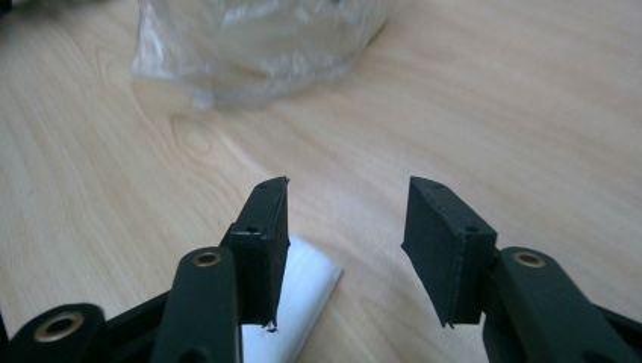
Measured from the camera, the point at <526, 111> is 18 centimetres away.
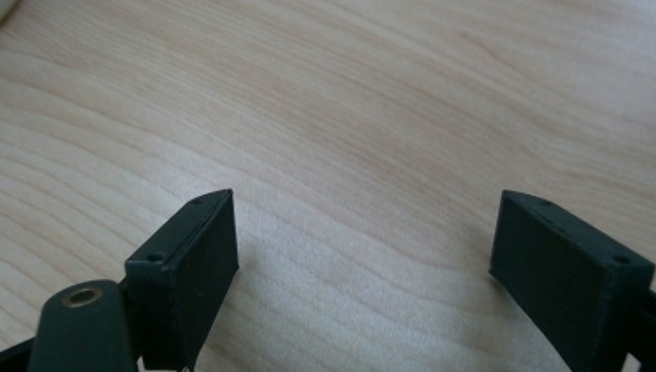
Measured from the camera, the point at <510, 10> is 16 centimetres away.
